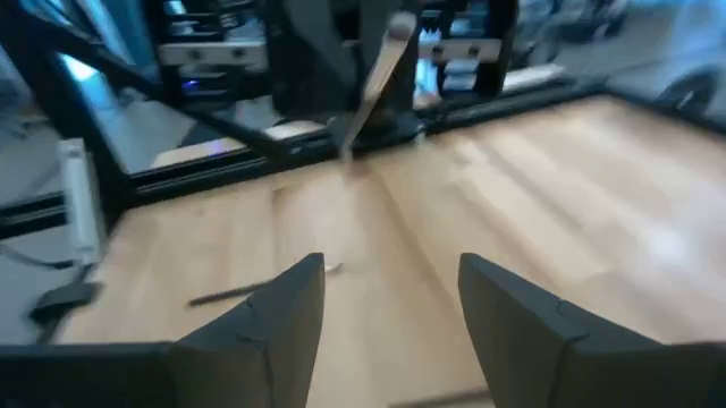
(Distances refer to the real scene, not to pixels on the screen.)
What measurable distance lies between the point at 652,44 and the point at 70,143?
13.927 feet

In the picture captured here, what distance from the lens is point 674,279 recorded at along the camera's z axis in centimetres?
27.4

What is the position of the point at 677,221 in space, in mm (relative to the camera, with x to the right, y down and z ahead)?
(281, 14, 323)

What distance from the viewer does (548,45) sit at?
252.5 cm

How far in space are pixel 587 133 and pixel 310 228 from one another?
37.8 cm

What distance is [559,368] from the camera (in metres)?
0.063

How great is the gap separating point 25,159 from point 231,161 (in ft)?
12.767

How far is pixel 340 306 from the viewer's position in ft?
0.988

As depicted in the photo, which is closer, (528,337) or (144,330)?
(528,337)

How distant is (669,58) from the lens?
2900 mm

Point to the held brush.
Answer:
(383, 69)

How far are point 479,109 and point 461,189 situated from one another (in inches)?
8.03

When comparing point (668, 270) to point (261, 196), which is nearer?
point (668, 270)

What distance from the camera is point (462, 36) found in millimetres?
195

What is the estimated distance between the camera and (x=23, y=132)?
357.7 centimetres

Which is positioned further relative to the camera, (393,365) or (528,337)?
(393,365)

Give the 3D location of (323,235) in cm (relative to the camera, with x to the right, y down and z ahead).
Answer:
(-3.7, 3.0, 38.4)

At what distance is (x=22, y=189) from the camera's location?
270.0 cm
